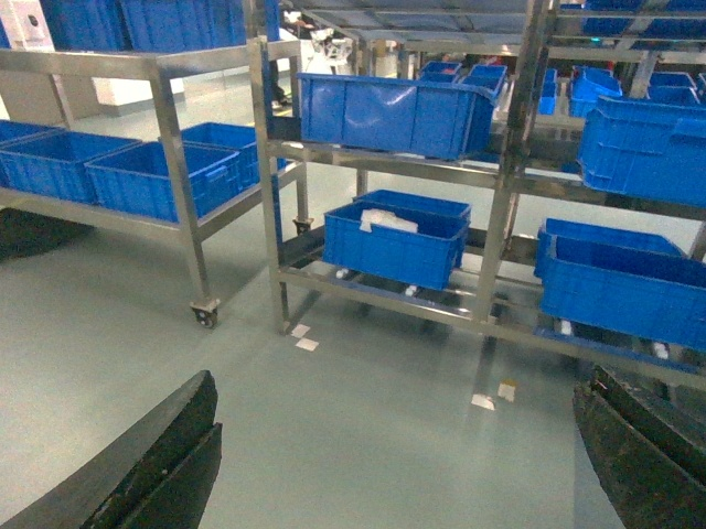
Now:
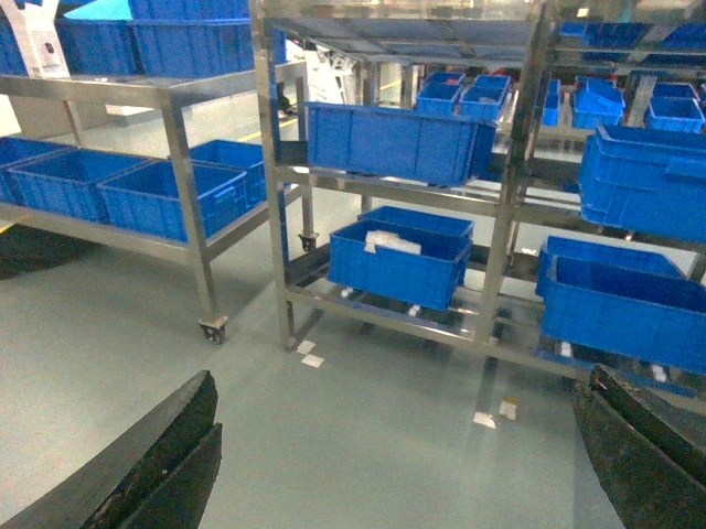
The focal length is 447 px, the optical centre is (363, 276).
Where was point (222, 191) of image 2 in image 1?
[213, 170]
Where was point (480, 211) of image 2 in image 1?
[478, 183]
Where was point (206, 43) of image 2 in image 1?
[196, 18]
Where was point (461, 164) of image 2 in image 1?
[459, 136]
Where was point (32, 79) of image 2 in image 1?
[15, 52]
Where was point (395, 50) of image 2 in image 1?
[391, 23]
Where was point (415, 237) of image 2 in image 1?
[412, 216]
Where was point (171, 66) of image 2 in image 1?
[160, 42]
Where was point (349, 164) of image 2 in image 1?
[343, 138]
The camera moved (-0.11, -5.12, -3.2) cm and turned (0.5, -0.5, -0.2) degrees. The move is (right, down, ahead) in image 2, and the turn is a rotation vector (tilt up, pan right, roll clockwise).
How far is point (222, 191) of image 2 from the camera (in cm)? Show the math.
Same point in image 1: (213, 170)
Lens distortion: small
With the camera's turn undone = (213, 170) rotated by (-0.5, 0.5, 0.2) degrees = (218, 174)
Parallax in y = 174 - 191 = -17 px
Pixels from centre = 174 - 276 = -102 px
Depth = (focal length * move down - pixels from centre * move ahead) / parallax = (447 * (-5.12) - (-102) * (-3.2)) / (-17) = (-2288.64 - 326.4) / (-17) = -2615.04 / (-17) = 153.8 cm
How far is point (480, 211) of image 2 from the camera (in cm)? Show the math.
Same point in image 1: (478, 183)
Lens distortion: small
With the camera's turn undone = (478, 183) rotated by (-0.5, 0.5, 0.2) degrees = (482, 187)
Parallax in y = 187 - 211 = -24 px
Pixels from centre = 187 - 276 = -89 px
Depth = (focal length * move down - pixels from centre * move ahead) / parallax = (447 * (-5.12) - (-89) * (-3.2)) / (-24) = (-2288.64 - 284.8) / (-24) = -2573.44 / (-24) = 107.2 cm
